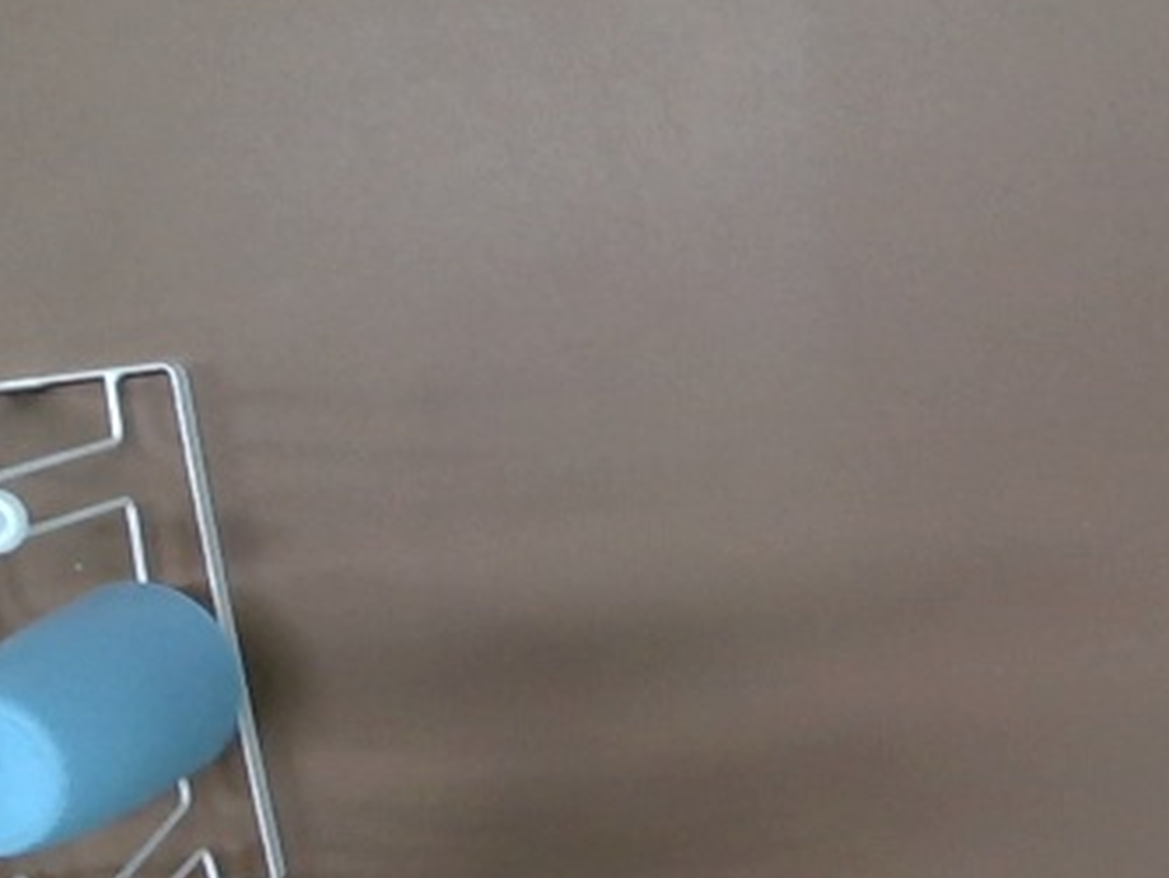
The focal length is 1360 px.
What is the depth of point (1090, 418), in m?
0.57
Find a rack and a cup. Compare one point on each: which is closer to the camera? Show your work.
Rack: pixel (208, 571), depth: about 55.6 cm
Cup: pixel (71, 729), depth: about 42.1 cm
Comparison: 42.1 < 55.6
Closer: cup
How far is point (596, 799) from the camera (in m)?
0.58
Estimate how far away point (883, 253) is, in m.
0.55
